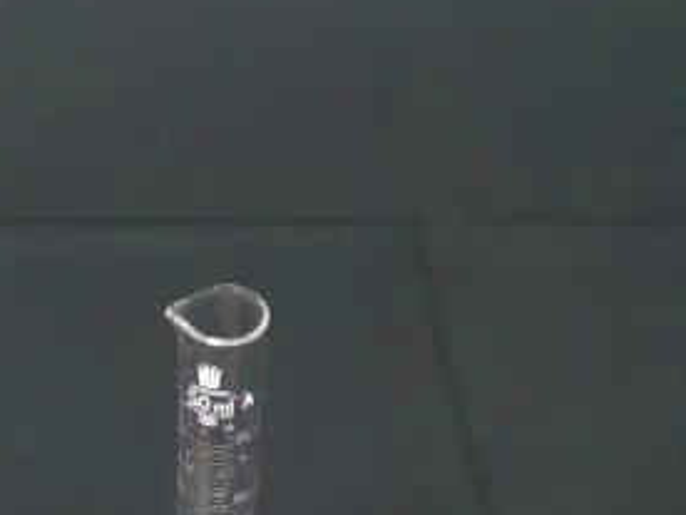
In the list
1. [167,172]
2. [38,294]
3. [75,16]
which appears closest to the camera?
[38,294]

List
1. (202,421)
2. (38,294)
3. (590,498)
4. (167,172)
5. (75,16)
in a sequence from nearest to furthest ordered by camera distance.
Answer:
(202,421) < (590,498) < (38,294) < (167,172) < (75,16)

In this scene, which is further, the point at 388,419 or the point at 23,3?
the point at 23,3

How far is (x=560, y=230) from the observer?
81.4 cm

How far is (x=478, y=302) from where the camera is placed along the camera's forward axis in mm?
764

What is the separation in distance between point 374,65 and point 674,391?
30.0 centimetres

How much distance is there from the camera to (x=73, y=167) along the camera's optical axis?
2.702 feet

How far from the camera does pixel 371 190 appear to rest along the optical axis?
82.8 cm

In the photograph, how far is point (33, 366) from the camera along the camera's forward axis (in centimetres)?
70.2

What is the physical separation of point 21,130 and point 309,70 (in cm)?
18.0

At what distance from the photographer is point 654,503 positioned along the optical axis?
0.67 m

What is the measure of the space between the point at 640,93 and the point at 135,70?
0.30 meters

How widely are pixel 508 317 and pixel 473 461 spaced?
3.98 inches

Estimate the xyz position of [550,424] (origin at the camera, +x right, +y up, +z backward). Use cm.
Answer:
(9.4, -7.6, -70.2)

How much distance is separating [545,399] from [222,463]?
0.27m

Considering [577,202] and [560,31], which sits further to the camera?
[560,31]

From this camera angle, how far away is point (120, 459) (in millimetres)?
661

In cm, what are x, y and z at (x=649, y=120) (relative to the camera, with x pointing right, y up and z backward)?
(17.6, 7.9, -90.1)

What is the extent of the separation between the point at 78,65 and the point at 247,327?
486 mm

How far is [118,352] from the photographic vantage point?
71.4 centimetres

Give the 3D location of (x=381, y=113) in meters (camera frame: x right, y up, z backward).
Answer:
(0.022, 0.084, -0.888)

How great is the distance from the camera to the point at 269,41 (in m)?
0.94

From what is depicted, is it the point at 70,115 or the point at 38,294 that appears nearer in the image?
the point at 38,294
